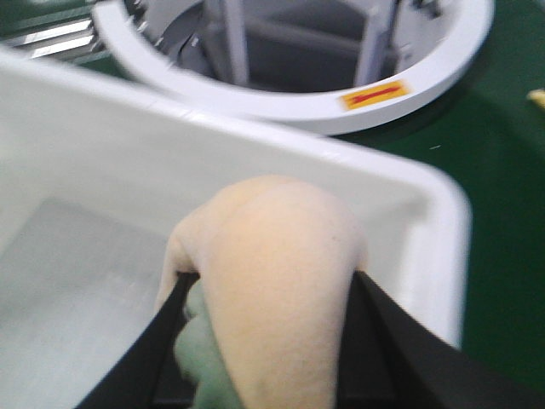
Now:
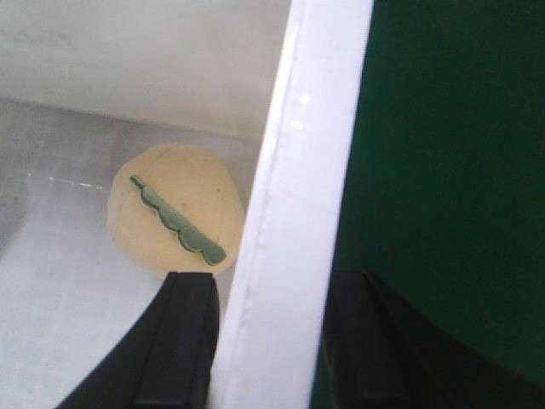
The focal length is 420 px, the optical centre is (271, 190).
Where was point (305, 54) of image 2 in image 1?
[404, 298]
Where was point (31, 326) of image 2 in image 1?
out of view
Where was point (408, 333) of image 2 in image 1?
on the gripper
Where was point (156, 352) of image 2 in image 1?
on the gripper
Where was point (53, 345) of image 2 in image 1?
out of view
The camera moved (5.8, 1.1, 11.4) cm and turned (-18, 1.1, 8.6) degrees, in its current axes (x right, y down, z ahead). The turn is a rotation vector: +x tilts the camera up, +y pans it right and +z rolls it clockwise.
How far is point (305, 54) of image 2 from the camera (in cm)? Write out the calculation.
In image 1: (404, 298)
Lens distortion: small
With the camera's turn undone = (404, 298) rotated by (18, -1.1, -8.6) degrees = (397, 144)
Shift in x = 397 - 305 = 92 px
Pixels from centre = 397 - 271 = 126 px
Depth = (focal length · move right - pixels from centre · move ahead) / shift = (420 · 5.8 - 126 · 11.4) / 92 = (2436 - 1436.4) / 92 = 999.6 / 92 = 10.9 cm
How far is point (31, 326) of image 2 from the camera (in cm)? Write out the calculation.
In image 1: out of view, so can't triangulate
Estimated depth ≈ 29.2 cm
